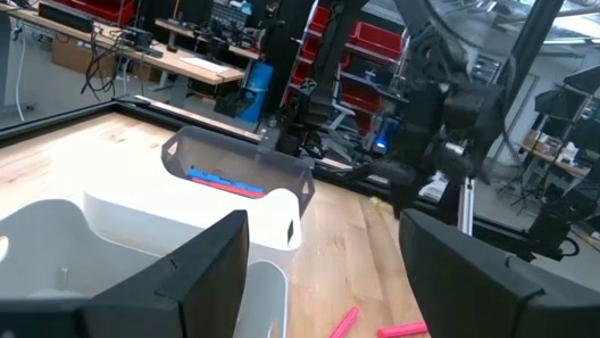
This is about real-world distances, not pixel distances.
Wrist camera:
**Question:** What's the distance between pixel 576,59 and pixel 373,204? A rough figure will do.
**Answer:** I'd say 530cm.

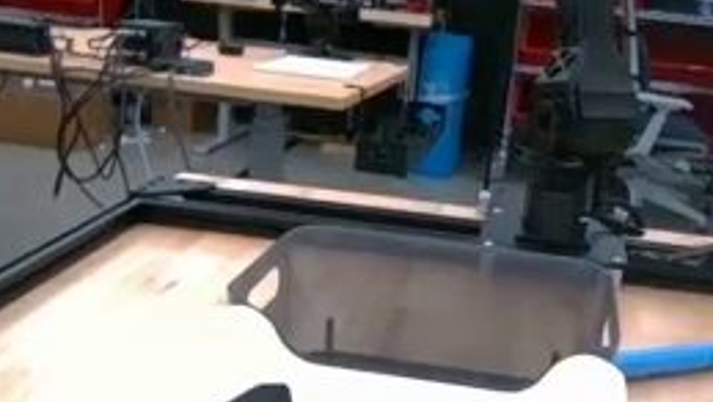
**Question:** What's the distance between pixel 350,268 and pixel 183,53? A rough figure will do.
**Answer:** I'd say 178cm.

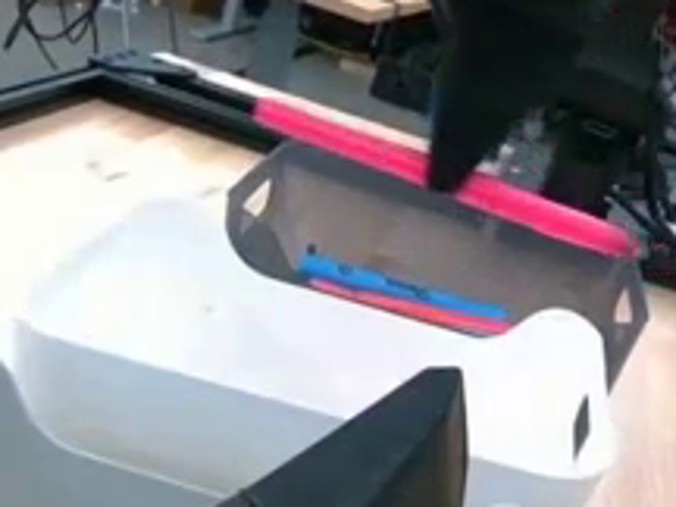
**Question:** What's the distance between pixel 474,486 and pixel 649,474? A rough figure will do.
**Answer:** I'd say 21cm.

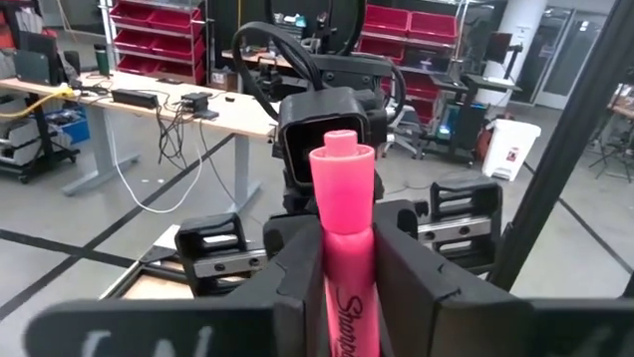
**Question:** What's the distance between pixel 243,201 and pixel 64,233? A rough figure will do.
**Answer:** I'd say 115cm.

